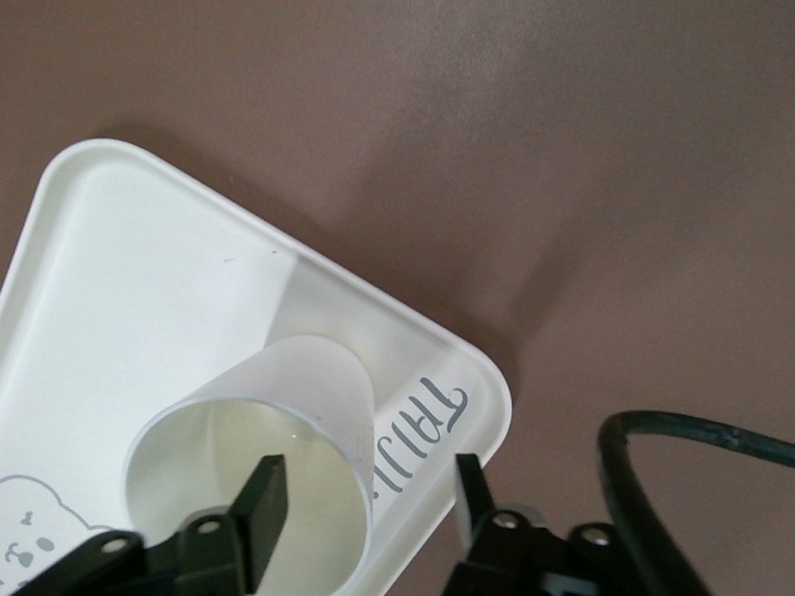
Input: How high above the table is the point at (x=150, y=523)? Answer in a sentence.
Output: Its height is 8.4 cm.
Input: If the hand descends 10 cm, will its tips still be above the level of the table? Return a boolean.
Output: False
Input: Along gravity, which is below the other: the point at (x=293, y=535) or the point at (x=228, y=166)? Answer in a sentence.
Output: The point at (x=228, y=166) is lower.
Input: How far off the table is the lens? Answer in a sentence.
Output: It's 20.2 cm up.
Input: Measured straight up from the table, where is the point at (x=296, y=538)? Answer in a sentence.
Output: Its height is 5.9 cm.
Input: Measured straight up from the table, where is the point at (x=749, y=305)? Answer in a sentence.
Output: Its height is 0.0 cm.
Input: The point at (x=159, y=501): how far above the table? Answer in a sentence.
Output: Its height is 7.7 cm.
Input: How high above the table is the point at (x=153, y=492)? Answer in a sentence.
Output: Its height is 7.8 cm.
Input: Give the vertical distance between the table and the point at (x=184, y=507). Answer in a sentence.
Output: It's 6.9 cm up.
